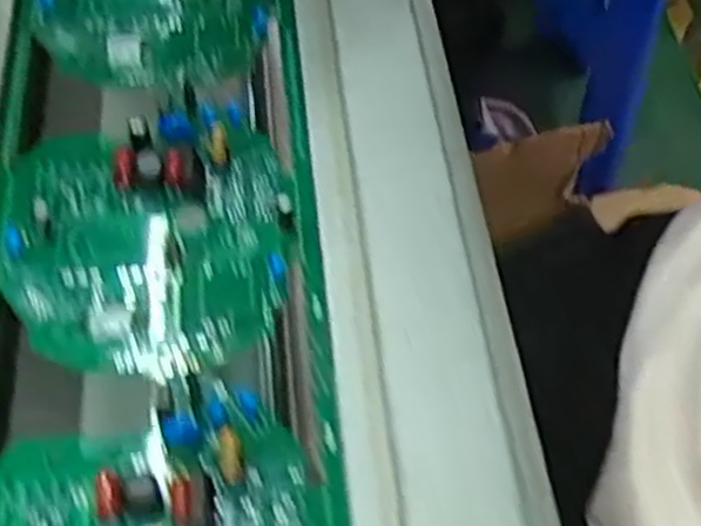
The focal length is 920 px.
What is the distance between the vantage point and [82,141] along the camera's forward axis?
0.924ft

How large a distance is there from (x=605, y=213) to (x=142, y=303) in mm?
863

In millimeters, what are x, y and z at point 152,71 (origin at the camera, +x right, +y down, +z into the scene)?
(-66, -63, 302)

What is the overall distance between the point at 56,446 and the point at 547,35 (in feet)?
4.077

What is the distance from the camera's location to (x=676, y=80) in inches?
57.18

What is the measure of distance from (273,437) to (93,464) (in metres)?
0.045

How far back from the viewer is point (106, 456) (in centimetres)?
22.7

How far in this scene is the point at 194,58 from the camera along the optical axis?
0.309m

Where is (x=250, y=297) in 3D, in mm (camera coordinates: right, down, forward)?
(-28, 10, 258)

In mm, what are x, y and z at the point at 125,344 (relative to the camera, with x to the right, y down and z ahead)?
(-60, 22, 244)

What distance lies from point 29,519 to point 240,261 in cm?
8.9

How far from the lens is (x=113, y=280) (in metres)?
0.255

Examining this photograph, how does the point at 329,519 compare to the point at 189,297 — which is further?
the point at 189,297

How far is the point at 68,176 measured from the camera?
0.902 feet

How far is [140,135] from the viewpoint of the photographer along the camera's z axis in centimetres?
27.3

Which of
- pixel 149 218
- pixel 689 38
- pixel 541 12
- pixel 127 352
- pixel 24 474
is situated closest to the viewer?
pixel 24 474

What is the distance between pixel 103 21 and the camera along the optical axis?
0.313 metres

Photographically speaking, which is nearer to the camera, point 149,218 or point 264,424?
point 264,424

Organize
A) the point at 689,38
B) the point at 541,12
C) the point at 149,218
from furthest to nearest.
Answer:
the point at 689,38 > the point at 541,12 > the point at 149,218

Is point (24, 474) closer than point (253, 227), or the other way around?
point (24, 474)

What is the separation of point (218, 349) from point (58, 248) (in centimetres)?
5.8

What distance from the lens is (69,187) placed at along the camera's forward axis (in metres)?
0.273

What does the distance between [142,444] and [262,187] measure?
9.0cm
